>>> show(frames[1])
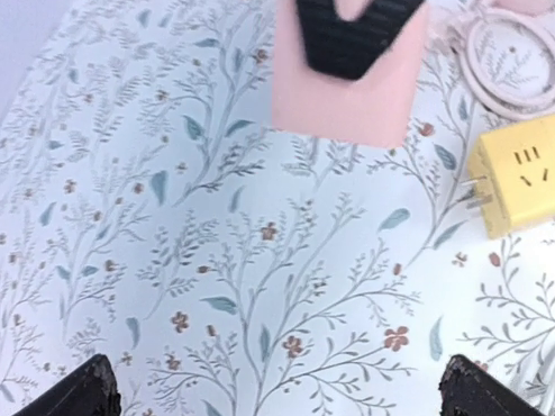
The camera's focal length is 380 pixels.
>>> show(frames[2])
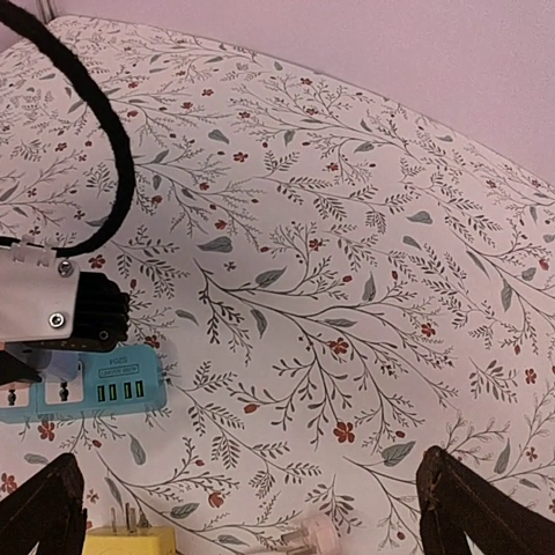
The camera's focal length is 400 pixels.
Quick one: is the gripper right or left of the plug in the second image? right
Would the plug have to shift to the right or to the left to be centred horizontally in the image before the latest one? left
